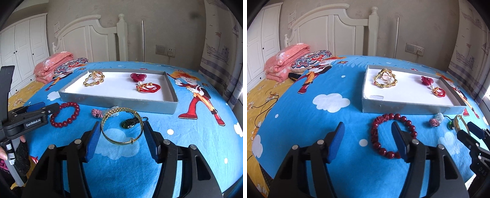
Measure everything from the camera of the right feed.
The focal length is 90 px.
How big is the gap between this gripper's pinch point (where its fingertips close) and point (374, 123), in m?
0.016

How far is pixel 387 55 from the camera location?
0.777m

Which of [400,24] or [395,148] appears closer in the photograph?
[395,148]

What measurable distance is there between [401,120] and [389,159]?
0.073 meters

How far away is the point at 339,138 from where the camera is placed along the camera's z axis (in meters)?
0.096

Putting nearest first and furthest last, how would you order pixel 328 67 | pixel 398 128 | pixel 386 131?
pixel 398 128 < pixel 386 131 < pixel 328 67

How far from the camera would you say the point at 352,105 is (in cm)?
18.3

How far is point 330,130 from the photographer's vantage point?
136mm

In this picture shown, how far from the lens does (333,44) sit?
30.93 inches

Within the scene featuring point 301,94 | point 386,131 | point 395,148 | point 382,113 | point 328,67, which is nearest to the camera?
point 395,148

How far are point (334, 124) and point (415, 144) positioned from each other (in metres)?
0.125

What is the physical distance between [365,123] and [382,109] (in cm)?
3.9

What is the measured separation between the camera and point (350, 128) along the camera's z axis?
0.467 feet

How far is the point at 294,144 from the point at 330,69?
28.8cm

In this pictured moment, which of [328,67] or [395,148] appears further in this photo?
[328,67]

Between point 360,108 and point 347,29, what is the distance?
0.841 m

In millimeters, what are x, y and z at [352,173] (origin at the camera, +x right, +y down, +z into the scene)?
(-20, 91, 90)

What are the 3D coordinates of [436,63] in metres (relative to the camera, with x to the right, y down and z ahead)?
(0.645, -0.348, 0.655)

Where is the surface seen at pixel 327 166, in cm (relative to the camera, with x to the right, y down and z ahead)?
(-5.4, 8.7, 9.3)

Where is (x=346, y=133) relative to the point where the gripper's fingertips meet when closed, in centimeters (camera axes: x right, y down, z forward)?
(-3.3, 1.6, 0.5)

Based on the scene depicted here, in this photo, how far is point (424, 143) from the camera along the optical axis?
12.1 centimetres

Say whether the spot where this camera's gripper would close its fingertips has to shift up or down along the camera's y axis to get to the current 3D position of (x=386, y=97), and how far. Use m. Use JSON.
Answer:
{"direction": "up", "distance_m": 0.042}

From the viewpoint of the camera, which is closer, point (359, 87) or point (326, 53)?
point (359, 87)

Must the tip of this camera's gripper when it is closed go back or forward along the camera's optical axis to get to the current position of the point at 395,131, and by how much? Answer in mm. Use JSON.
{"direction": "back", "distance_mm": 32}

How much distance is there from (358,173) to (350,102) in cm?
13.4

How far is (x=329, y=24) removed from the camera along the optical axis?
2.130 feet

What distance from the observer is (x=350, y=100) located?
19.4 centimetres
